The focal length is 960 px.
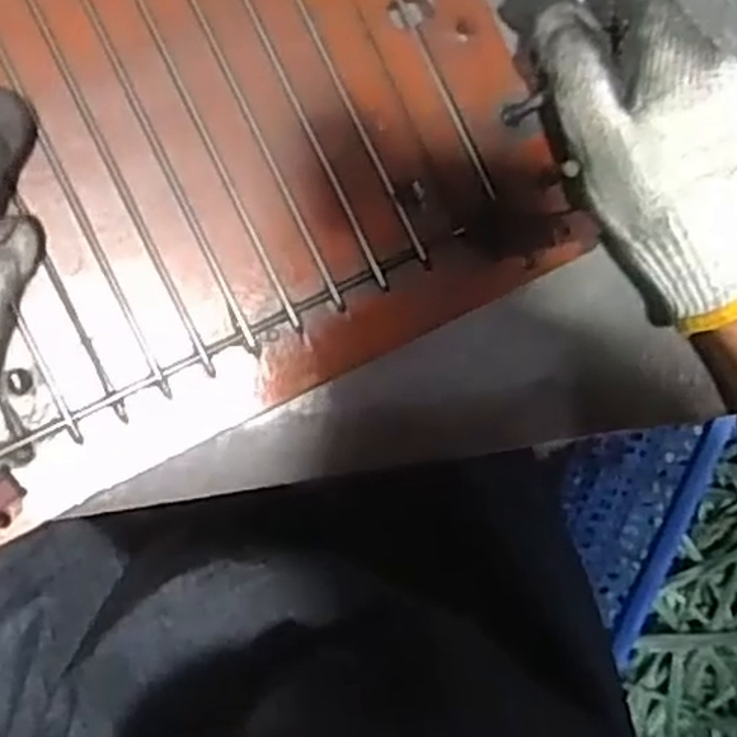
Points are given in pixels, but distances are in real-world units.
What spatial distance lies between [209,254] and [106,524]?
8.77 inches

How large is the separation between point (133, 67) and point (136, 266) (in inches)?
3.24

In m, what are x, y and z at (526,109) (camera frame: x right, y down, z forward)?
(0.066, -0.110, 0.403)

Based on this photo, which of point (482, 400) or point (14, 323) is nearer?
point (14, 323)

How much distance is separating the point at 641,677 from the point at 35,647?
78.1 cm

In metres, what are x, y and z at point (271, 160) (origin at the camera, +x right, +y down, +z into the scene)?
(-0.041, -0.088, 0.397)

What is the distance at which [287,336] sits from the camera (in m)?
0.40

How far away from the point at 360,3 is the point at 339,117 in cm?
4.9

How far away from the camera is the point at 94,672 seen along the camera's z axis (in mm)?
445

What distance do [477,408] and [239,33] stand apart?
193 mm

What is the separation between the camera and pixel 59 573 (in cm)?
51.7

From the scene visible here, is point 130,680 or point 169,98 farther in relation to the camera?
point 130,680

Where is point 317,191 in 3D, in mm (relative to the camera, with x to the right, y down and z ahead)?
(-22, -76, 402)

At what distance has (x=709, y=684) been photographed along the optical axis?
1092 mm

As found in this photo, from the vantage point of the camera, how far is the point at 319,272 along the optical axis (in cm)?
40.3

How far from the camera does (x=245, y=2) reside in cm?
39.1

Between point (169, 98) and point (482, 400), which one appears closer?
point (169, 98)

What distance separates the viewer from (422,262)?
407 mm

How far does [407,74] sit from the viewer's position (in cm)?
40.4

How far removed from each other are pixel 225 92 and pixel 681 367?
0.23 metres

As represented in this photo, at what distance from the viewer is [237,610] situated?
46.7cm
